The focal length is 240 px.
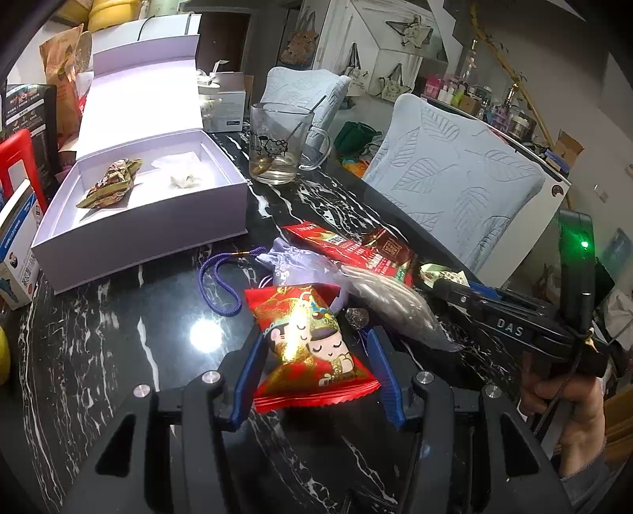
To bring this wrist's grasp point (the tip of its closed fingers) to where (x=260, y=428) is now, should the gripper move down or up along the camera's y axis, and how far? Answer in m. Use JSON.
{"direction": "down", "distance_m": 0.061}

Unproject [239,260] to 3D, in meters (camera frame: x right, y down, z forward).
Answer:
(-0.069, -0.007, 0.213)

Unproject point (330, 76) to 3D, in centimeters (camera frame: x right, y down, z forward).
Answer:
(5.1, -63.1, 62.0)

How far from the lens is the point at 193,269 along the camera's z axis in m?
0.194

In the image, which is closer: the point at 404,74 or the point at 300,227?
the point at 300,227

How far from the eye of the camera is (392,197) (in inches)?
22.99

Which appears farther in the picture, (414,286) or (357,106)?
(357,106)

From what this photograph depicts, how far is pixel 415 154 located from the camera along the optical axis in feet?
1.757

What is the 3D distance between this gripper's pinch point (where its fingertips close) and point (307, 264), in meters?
0.063

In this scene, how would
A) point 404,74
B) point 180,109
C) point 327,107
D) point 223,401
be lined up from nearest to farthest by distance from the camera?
point 223,401
point 180,109
point 327,107
point 404,74

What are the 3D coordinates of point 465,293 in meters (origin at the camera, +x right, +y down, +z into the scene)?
(0.126, 0.022, 0.175)

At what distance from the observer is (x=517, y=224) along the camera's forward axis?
105.9 cm

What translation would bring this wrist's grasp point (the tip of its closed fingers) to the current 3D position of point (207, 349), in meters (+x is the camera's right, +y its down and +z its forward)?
(-0.073, 0.021, 0.017)

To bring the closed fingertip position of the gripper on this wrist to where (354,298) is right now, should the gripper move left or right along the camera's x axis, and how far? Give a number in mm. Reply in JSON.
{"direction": "right", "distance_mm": 31}

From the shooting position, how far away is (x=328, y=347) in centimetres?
9.5

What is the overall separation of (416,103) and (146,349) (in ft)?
2.406

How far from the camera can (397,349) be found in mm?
178

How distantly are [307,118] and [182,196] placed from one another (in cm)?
19.1

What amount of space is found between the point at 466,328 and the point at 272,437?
204 mm

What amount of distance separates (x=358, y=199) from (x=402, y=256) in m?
0.135

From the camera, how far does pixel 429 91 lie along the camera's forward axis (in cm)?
122.9

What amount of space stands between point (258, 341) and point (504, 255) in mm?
1629

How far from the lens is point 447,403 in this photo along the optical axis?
0.198 feet

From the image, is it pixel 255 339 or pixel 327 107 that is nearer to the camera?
pixel 255 339

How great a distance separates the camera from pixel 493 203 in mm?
423

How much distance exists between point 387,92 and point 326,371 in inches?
103.60

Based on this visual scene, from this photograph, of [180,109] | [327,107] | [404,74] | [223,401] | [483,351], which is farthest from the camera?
[404,74]
